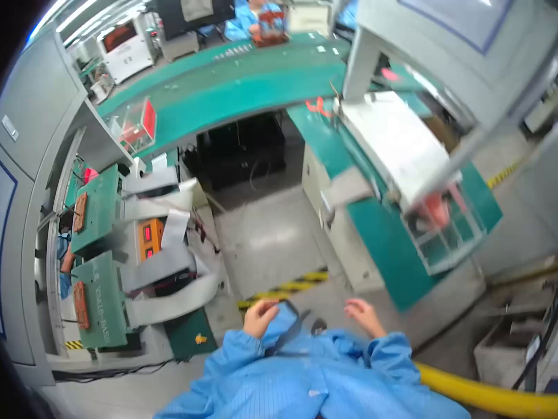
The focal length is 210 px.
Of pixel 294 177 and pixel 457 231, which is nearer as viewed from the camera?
pixel 457 231

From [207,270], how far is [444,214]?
0.894 meters

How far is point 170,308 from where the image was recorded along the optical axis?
592 mm

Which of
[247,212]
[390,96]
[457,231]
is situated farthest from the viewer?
[247,212]

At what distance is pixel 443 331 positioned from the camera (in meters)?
0.935

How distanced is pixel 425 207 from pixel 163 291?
92.7 cm

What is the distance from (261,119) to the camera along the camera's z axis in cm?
145.6

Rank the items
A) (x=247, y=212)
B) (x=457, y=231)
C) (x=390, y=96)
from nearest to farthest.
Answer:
(x=457, y=231) → (x=390, y=96) → (x=247, y=212)

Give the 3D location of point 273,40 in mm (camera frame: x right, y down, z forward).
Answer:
(-88, -1256, 1227)

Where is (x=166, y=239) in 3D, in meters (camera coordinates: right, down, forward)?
(-0.407, 0.100, 0.685)

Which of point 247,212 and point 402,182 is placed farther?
point 247,212

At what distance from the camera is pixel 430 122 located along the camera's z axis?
0.821 metres

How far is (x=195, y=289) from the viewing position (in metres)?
0.669

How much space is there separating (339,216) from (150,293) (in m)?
0.830

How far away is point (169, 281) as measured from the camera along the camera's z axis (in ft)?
2.069

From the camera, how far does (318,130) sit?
36.18 inches

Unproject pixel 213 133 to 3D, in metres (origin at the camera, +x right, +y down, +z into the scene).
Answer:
(-0.489, -0.549, 1.451)

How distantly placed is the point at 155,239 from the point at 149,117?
64.2 centimetres

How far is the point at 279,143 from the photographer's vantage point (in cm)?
151.8

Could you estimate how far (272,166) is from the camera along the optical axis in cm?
156.0

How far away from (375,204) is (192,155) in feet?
4.622

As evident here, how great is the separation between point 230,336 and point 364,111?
0.990 m

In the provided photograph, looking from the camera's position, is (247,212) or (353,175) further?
(247,212)
